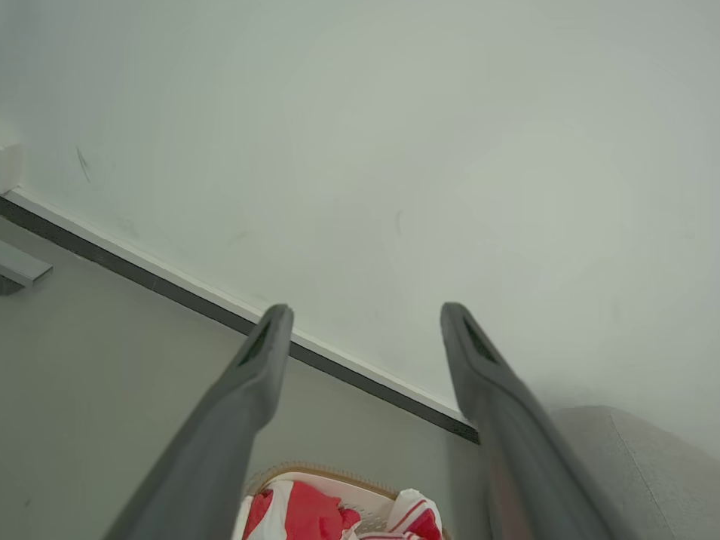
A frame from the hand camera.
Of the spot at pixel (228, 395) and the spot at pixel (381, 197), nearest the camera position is the spot at pixel (228, 395).
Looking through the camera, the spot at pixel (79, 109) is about 54.2 cm away.
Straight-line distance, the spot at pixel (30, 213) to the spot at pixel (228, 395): 77.9 cm.
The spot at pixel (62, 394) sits 48.6 cm from the camera.
